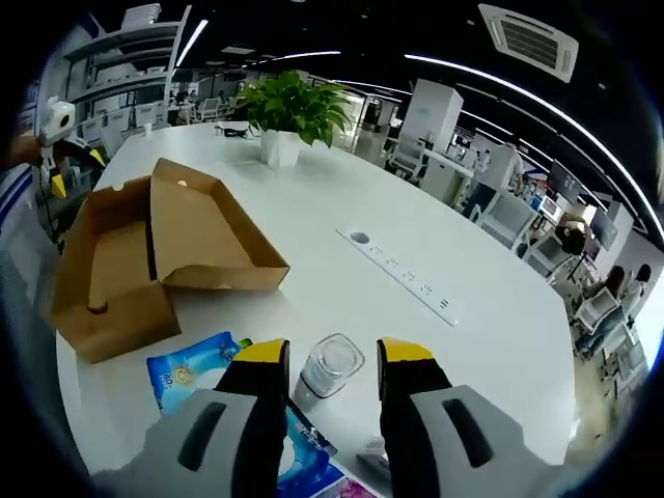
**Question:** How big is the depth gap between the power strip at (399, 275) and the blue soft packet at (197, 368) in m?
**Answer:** 0.235

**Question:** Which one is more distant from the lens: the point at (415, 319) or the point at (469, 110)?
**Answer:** point at (469, 110)

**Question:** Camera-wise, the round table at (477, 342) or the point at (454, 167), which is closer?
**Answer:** round table at (477, 342)

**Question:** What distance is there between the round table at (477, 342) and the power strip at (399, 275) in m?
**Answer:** 0.193

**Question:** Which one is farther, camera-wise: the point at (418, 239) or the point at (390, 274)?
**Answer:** point at (418, 239)

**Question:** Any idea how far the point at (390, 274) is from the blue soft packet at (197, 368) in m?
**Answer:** 0.329

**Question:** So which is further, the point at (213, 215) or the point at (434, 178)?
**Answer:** point at (434, 178)

